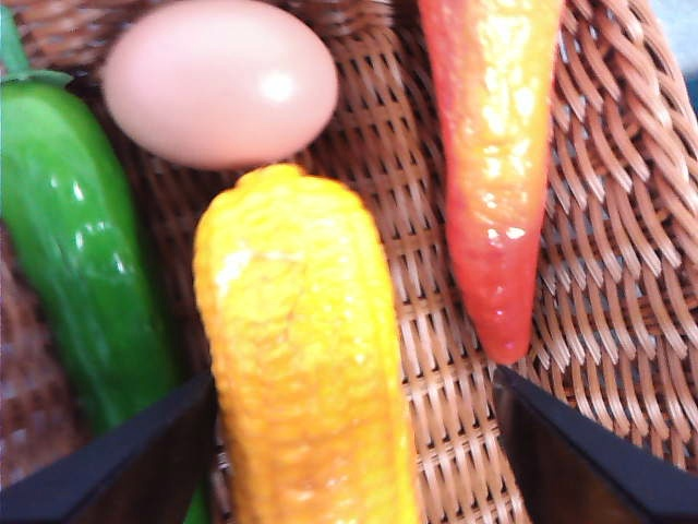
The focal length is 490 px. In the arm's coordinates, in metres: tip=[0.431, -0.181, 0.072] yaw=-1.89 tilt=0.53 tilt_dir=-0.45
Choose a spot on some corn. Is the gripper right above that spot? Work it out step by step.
Corn: at (300, 361)
Going straight down, the gripper lands at: (361, 381)
Offset right in the picture ≈ -0.015 m
Offset up in the picture ≈ 0.005 m
Picture right, in the arm's axes = (cos(yaw), sin(yaw)) = (cos(-1.89), sin(-1.89)) = (-0.314, -0.949)
Picture up, in the arm's axes = (-sin(yaw), cos(yaw)) = (0.949, -0.314)
Move = offset right × picture right + offset up × picture up = -0.015 × (-0.314, -0.949) + 0.005 × (0.949, -0.314) = (0.009, 0.013) m
New position = tip + move = (0.431, -0.181) + (0.009, 0.013) = (0.440, -0.168) m
Length of the move = √(0.009² + 0.013²) = 0.016 m
Lined up (within 0.02 m)? 0.016 < 0.02, so yes
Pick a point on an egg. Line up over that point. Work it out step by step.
Egg: at (219, 82)
Going straight down, the gripper lands at: (361, 381)
Offset right in the picture ≈ -0.036 m
Offset up in the picture ≈ 0.073 m
Picture right, in the arm's axes = (cos(yaw), sin(yaw)) = (cos(-1.89), sin(-1.89)) = (-0.314, -0.949)
Picture up, in the arm's axes = (-sin(yaw), cos(yaw)) = (0.949, -0.314)
Move = offset right × picture right + offset up × picture up = -0.036 × (-0.314, -0.949) + 0.073 × (0.949, -0.314) = (0.081, 0.011) m
New position = tip + move = (0.431, -0.181) + (0.081, 0.011) = (0.512, -0.170) m
Length of the move = √(0.081² + 0.011²) = 0.082 m
Lined up to begin with (within 0.02 m)? 0.082 ≥ 0.02, so no
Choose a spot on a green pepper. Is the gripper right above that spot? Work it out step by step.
Green pepper: at (76, 241)
Going straight down, the gripper lands at: (361, 381)
Offset right in the picture ≈ -0.070 m
Offset up in the picture ≈ 0.035 m
Picture right, in the arm's axes = (cos(yaw), sin(yaw)) = (cos(-1.89), sin(-1.89)) = (-0.314, -0.949)
Picture up, in the arm's axes = (-sin(yaw), cos(yaw)) = (0.949, -0.314)
Move = offset right × picture right + offset up × picture up = -0.070 × (-0.314, -0.949) + 0.035 × (0.949, -0.314) = (0.055, 0.055) m
New position = tip + move = (0.431, -0.181) + (0.055, 0.055) = (0.486, -0.126) m
Length of the move = √(0.055² + 0.055²) = 0.078 m
Lined up (within 0.02 m)? 0.078 ≥ 0.02, so no
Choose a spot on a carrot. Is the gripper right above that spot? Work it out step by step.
Carrot: at (491, 164)
Going straight down, the gripper lands at: (361, 381)
Offset right in the picture ≈ 0.033 m
Offset up in the picture ≈ 0.055 m
Picture right, in the arm's axes = (cos(yaw), sin(yaw)) = (cos(-1.89), sin(-1.89)) = (-0.314, -0.949)
Picture up, in the arm's axes = (-sin(yaw), cos(yaw)) = (0.949, -0.314)
Move = offset right × picture right + offset up × picture up = 0.033 × (-0.314, -0.949) + 0.055 × (0.949, -0.314) = (0.042, -0.049) m
New position = tip + move = (0.431, -0.181) + (0.042, -0.049) = (0.473, -0.230) m
Length of the move = √(0.042² + (-0.049)²) = 0.065 m
Lined up (within 0.02 m)? 0.065 ≥ 0.02, so no
